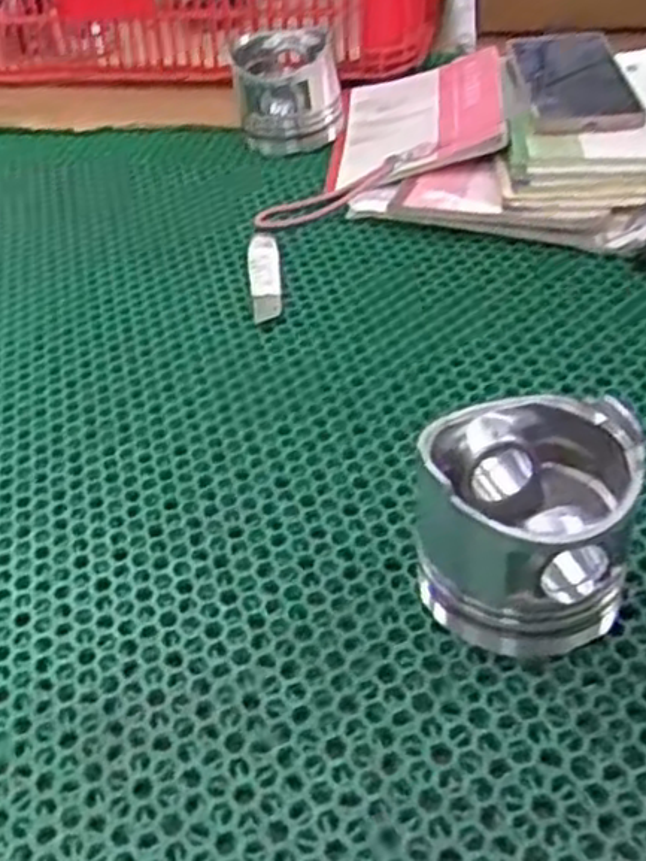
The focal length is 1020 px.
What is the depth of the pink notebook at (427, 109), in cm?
84.1
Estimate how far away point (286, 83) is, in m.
0.844
